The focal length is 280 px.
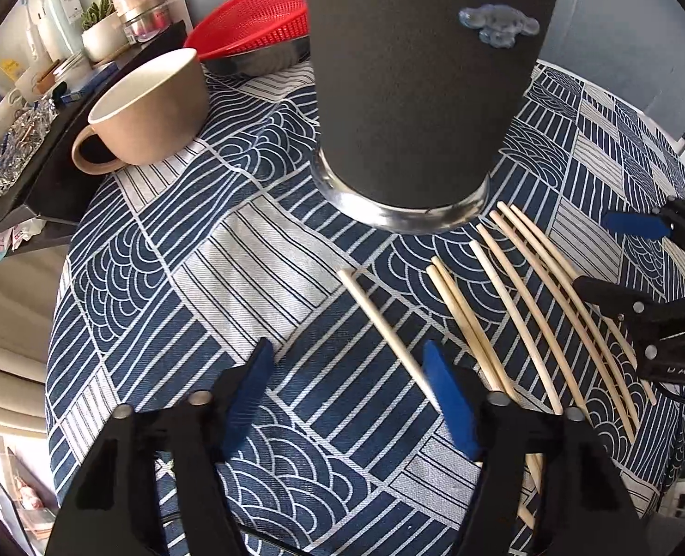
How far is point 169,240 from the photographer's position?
0.15 meters

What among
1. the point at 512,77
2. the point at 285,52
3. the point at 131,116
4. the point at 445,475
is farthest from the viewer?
the point at 285,52

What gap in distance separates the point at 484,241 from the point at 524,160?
3.86 inches

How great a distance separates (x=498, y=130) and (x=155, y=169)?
0.23m

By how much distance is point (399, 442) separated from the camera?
107mm

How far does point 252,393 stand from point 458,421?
0.227 ft

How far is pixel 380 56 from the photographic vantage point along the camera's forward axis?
0.235 ft

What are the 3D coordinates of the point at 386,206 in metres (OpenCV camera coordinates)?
(0.023, -0.037, 0.143)

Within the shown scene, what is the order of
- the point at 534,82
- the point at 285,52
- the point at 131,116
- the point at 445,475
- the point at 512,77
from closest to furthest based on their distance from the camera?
the point at 512,77 < the point at 445,475 < the point at 131,116 < the point at 285,52 < the point at 534,82

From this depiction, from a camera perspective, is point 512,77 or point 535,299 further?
point 535,299

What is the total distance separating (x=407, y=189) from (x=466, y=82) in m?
0.06

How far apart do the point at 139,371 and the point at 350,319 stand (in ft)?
0.38

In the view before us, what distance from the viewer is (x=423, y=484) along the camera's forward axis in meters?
0.10

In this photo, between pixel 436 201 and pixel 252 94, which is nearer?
pixel 436 201

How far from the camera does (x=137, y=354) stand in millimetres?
122

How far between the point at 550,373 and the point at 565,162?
0.612 ft

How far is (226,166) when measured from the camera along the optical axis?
0.17m

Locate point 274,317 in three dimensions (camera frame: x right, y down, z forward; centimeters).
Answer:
(-3.2, 1.8, 13.0)

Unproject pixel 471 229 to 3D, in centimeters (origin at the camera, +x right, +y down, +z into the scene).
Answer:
(7.4, -2.7, 14.9)

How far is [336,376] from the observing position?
0.12 metres

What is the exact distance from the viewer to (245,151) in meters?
0.18

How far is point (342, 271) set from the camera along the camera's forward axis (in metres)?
0.14

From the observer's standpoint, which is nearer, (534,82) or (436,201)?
(436,201)
